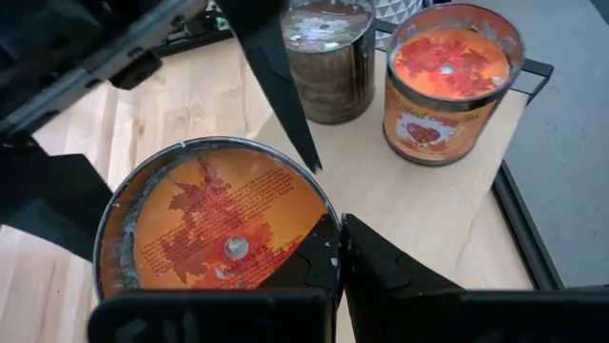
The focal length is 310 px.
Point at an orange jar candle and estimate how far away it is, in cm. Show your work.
Position in the image: (455, 56)
Edges: (389, 48), (492, 111)
Size in pixels = √((492 - 389)² + (111 - 48)²) = 121 px
True size ≈ 7.2 cm
Distance from the camera = focal length · true size / size in pixels = 310 · 7.2 / 121 = 18.4 cm
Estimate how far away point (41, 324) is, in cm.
41.4
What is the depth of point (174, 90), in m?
0.540
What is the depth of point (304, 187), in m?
0.119
